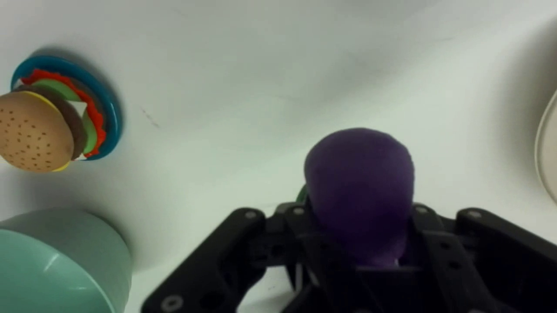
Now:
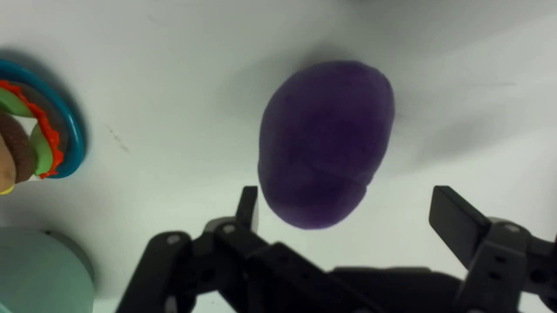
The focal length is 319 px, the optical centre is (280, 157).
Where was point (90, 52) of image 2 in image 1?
[126, 46]
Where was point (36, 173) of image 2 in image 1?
[84, 151]
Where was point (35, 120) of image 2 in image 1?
[85, 104]
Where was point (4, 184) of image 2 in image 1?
[64, 160]
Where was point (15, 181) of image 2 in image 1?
[72, 157]
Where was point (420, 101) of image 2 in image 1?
[391, 59]
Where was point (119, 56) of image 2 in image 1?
[152, 47]
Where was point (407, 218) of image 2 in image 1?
hidden
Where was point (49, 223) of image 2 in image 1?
[84, 205]
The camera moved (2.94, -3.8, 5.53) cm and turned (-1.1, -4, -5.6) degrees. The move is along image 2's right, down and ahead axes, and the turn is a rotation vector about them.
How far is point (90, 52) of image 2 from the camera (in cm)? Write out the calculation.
Same point in image 1: (126, 46)
Lens distortion: small
Corrected for the turn = (126, 46) rotated by (1.1, 4, 5.6) degrees = (163, 29)
Parallax in x = 163 − 90 = 73 px
Pixels from centre = 163 − 280 = -117 px
Depth = (focal length × move right − pixels from centre × move ahead) ÷ parallax = (319 × 2.94 − (-117) × 5.53) ÷ 73 = (937.86 − (-647.01)) ÷ 73 = 1584.87 ÷ 73 = 21.7 cm
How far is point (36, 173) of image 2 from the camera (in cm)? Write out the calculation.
Same point in image 1: (84, 151)
Lens distortion: small
Corrected for the turn = (84, 151) rotated by (1.1, 4, 5.6) degrees = (115, 128)
Parallax in x = 115 − 36 = 79 px
Pixels from centre = 115 − 280 = -165 px
Depth = (focal length × move right − pixels from centre × move ahead) ÷ parallax = (319 × 2.94 − (-165) × 5.53) ÷ 79 = (937.86 − (-912.45)) ÷ 79 = 1850.31 ÷ 79 = 23.4 cm
